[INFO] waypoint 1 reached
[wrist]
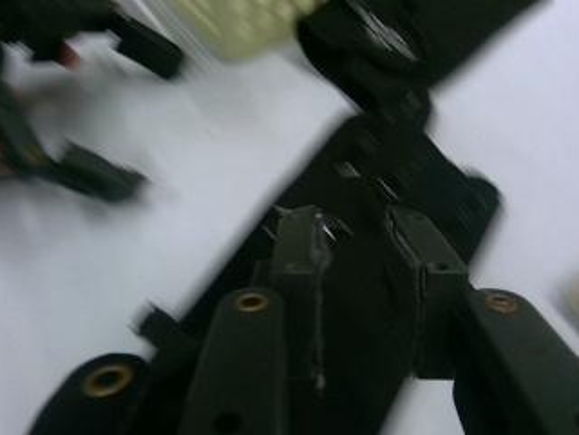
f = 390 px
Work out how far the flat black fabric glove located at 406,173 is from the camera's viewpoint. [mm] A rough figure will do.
197mm
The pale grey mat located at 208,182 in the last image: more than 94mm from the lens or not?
Yep
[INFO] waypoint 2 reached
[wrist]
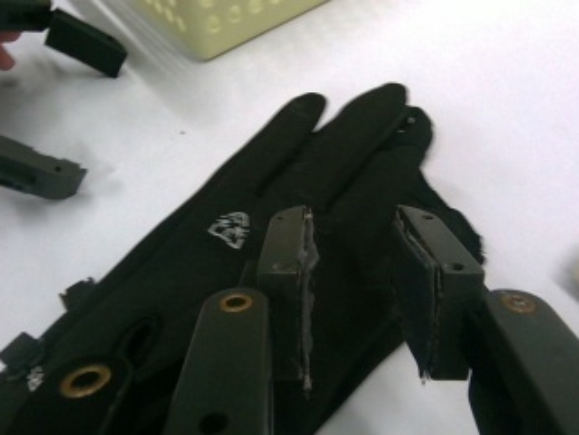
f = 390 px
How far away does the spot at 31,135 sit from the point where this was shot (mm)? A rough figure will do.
230mm
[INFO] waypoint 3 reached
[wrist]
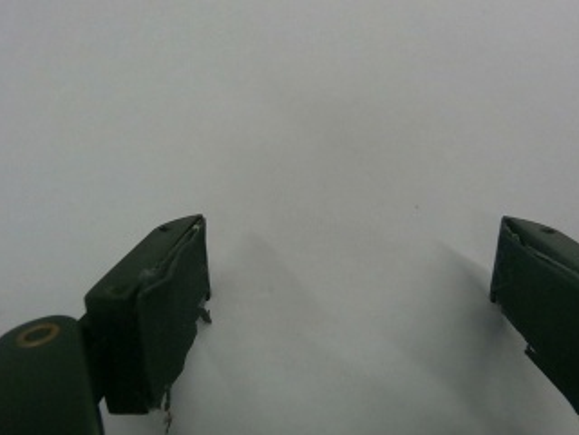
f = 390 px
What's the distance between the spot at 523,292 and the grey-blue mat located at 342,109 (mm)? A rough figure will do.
88mm
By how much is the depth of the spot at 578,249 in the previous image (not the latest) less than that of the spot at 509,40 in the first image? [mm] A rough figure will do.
89mm
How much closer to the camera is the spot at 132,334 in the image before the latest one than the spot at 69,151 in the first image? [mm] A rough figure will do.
39mm
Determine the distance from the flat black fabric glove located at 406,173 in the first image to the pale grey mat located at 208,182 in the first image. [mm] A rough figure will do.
104mm
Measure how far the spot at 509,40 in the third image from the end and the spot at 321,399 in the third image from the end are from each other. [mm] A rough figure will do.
249mm
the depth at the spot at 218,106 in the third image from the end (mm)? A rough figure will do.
244mm
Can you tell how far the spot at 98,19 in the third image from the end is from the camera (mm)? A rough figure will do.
226mm
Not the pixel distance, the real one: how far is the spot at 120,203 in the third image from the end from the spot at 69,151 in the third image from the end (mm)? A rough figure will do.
39mm
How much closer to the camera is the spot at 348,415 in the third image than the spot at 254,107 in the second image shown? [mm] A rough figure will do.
129mm
